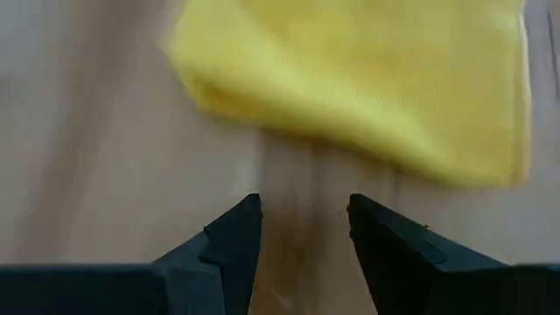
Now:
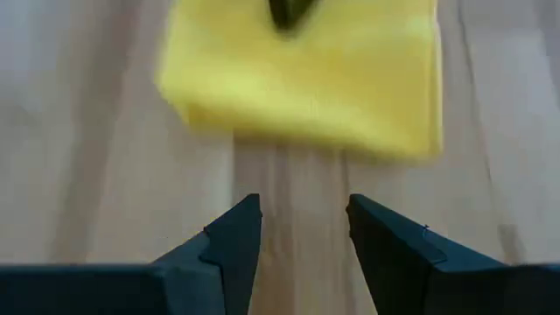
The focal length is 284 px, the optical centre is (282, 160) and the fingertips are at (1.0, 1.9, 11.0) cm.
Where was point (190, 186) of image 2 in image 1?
[199, 182]
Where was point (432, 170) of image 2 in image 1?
[511, 199]
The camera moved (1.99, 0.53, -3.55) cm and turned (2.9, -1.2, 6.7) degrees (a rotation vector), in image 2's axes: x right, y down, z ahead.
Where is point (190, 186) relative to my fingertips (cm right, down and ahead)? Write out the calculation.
In image 1: (199, 182)
Lens distortion: small
Corrected for the turn = (199, 182) rotated by (-2.9, 1.2, -6.7) degrees = (209, 206)
Disparity in y = 206 - 186 = 20 px
Pixels from centre = 206 - 160 = 46 px
Depth = (focal length × move down - pixels from centre × move ahead) / disparity = (284 × 0.53 - 46 × (-3.55)) / 20 = (150.52 - (-163.3)) / 20 = 313.82 / 20 = 15.7 cm
Right of the camera = (x - centre x) × depth / focal length = (190 - 282) × 15.7 / 284 = -5.1 cm
Down from the camera = (y - centre y) × depth / focal length = (186 - 160) × 15.7 / 284 = 1.4 cm
From the fingertips = (right, down, depth) - fingertips = (-5.1, 1.4, 15.7) - (1.0, 1.9, 11.0) = (-6.1, -0.5, 4.7) cm
Between the fingers? no
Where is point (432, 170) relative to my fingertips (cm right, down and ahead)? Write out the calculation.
In image 1: (511, 199)
Lens distortion: small
Corrected for the turn = (511, 199) rotated by (-2.9, 1.2, -6.7) degrees = (526, 186)
Disparity in x = 526 - 432 = 94 px
Pixels from centre = 526 - 282 = 244 px
Depth = (focal length × move right - pixels from centre × move ahead) / disparity = (284 × 1.99 - 244 × (-3.55)) / 94 = (565.16 - (-866.2)) / 94 = 1431.36 / 94 = 15.2 cm
Right of the camera = (x - centre x) × depth / focal length = (432 - 282) × 15.2 / 284 = 8.0 cm
Down from the camera = (y - centre y) × depth / focal length = (170 - 160) × 15.2 / 284 = 0.5 cm
From the fingertips = (right, down, depth) - fingertips = (8.0, 0.5, 15.2) - (1.0, 1.9, 11.0) = (7.0, -1.4, 4.2) cm
Between the fingers? no
